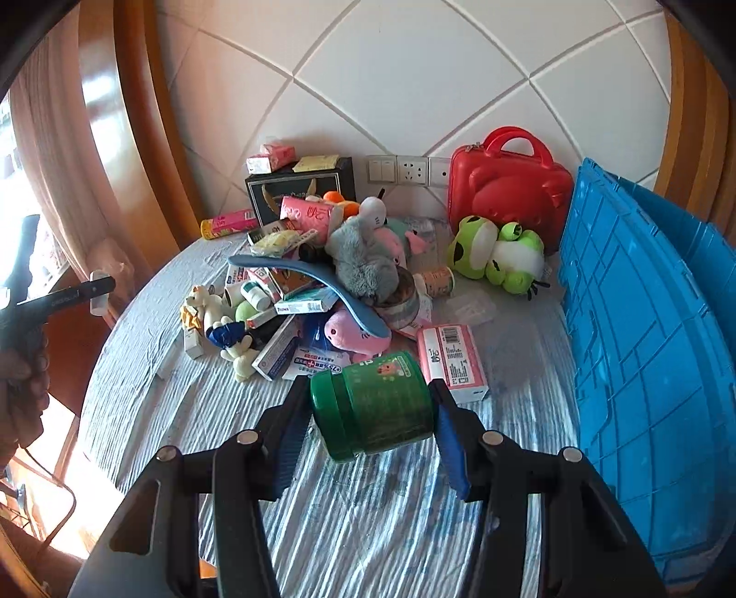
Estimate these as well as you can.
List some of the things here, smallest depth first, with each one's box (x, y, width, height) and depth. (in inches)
pink and white box: [417, 324, 72, 80], 15.8 in
pink pig plush toy: [324, 307, 67, 56], 16.0 in
gray plush toy: [325, 216, 74, 89], 16.1 in
pink tissue pack: [280, 196, 63, 50], 19.4 in
green frog plush toy: [448, 216, 101, 84], 19.9 in
red carrying case: [448, 126, 126, 128], 20.4 in
pink pig plush toy: [358, 197, 70, 71], 22.8 in
pink tissue pack: [246, 144, 50, 30], 24.4 in
black box: [245, 157, 111, 69], 25.8 in

